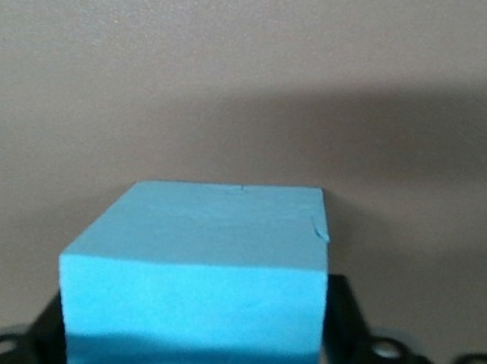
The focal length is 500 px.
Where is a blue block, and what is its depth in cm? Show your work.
Location: (195, 284)
Edges: (63, 300), (324, 300)
Span in the image = 324 - 63 = 261 px
Physical span ≈ 6.3 cm
Distance from the camera = focal length · physical span / span in the image = 500 · 6.3 / 261 = 12.1 cm
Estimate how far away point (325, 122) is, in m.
0.17
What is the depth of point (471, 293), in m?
0.17
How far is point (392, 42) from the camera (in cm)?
15.9
